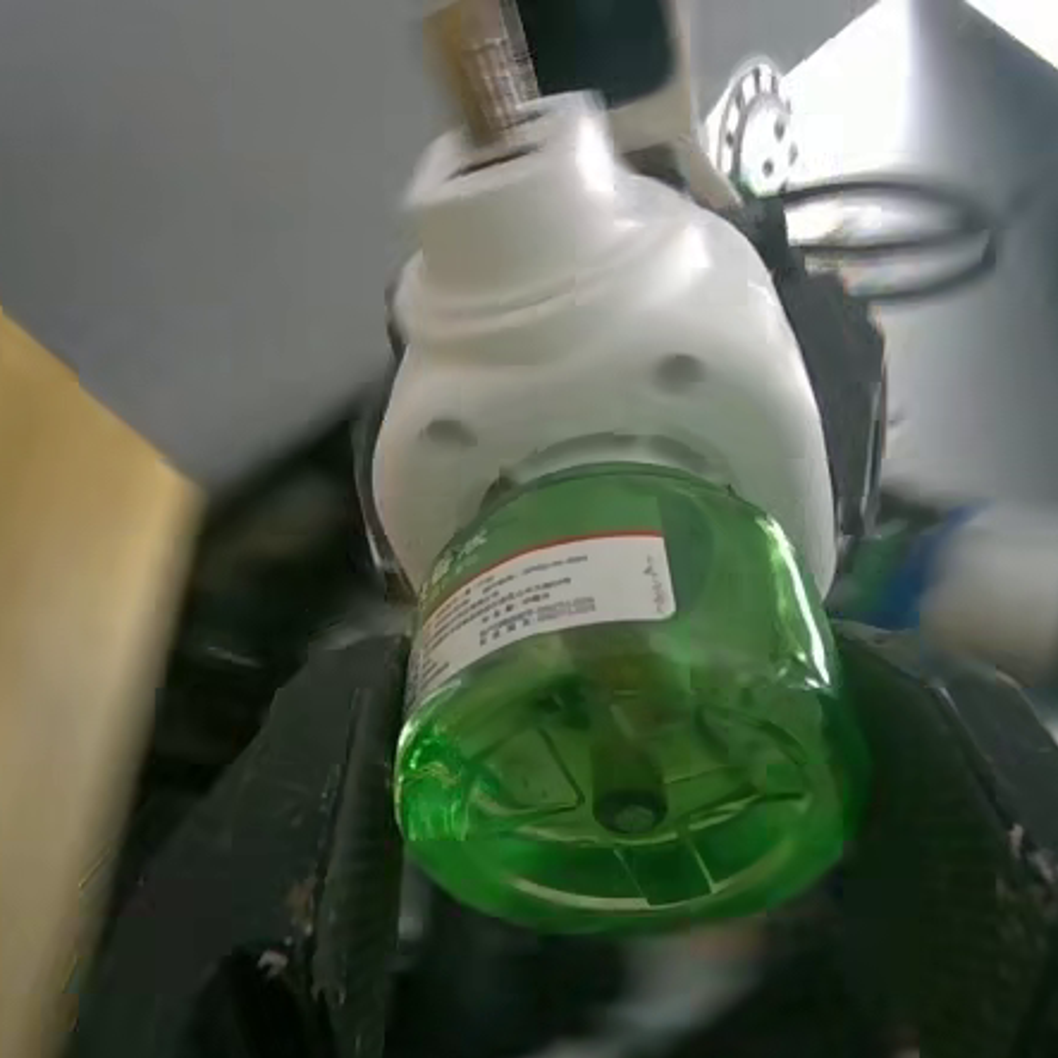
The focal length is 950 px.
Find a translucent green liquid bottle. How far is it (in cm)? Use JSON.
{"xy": [636, 758], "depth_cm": 7.9}
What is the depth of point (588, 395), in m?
0.10
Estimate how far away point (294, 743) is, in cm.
7.7
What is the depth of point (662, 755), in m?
0.08
